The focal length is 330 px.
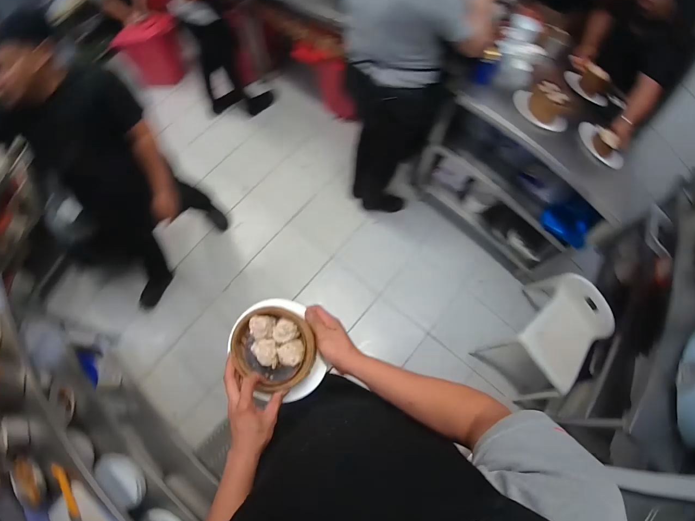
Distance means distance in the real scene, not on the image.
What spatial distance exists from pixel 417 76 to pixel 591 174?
671 millimetres

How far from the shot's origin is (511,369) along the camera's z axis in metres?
1.369

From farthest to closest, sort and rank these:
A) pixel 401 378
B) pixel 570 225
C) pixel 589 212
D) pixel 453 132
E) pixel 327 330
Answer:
pixel 453 132
pixel 570 225
pixel 589 212
pixel 327 330
pixel 401 378

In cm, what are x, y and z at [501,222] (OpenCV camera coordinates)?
(72.9, -17.8, 145.3)

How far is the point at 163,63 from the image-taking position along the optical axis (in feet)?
5.226

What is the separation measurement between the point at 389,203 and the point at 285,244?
54.3 centimetres

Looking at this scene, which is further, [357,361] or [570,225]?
[570,225]

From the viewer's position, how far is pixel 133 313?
1368 millimetres

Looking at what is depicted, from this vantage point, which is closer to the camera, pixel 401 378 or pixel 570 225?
pixel 401 378

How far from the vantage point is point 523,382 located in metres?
1.340

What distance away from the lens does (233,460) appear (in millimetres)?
443

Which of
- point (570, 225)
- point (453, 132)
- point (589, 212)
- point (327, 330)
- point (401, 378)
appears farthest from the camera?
point (453, 132)

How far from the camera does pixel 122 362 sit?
122.8cm

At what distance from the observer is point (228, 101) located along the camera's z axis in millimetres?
1769

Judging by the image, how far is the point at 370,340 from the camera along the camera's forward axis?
5.107 ft

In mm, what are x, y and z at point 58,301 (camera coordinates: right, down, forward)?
(-1525, 223, 1258)

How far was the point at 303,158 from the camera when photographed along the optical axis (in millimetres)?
1769

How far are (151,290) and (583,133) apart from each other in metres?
1.974

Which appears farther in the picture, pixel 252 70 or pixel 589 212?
pixel 252 70

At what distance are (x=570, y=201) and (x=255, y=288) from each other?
1.442m

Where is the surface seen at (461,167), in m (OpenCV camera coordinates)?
(0.506, -0.405, 1.370)

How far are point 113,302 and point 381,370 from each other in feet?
4.743

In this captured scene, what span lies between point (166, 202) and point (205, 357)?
2.543ft
